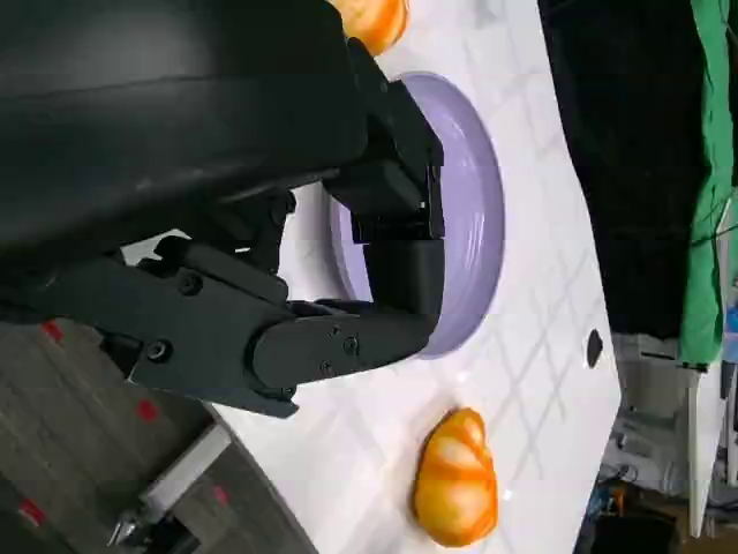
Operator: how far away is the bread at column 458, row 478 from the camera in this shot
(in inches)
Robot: Depth: 13.7 in.
